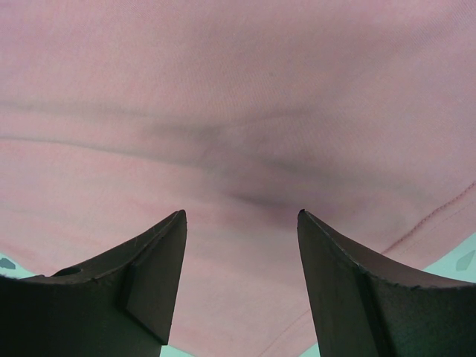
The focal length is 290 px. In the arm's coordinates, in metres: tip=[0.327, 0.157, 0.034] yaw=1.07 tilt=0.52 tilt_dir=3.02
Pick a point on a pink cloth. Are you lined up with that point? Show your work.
Pink cloth: at (242, 114)
Where the gripper would land: (250, 197)
Gap right in the image ≈ -0.004 m
Gap up in the image ≈ 0.049 m
Image right, in the arm's axes = (cos(yaw), sin(yaw)) = (cos(1.07), sin(1.07)) = (0.480, 0.877)
Image up, in the arm's axes = (-sin(yaw), cos(yaw)) = (-0.877, 0.480)
Move = gap right × image right + gap up × image up = -0.004 × (0.480, 0.877) + 0.049 × (-0.877, 0.480) = (-0.045, 0.020) m
Goal = tip + move = (0.327, 0.157) + (-0.045, 0.020) = (0.282, 0.177) m
Distance to move = √((-0.045)² + 0.020²) = 0.049 m
Lined up (within 0.02 m)? 0.049 ≥ 0.02, so no
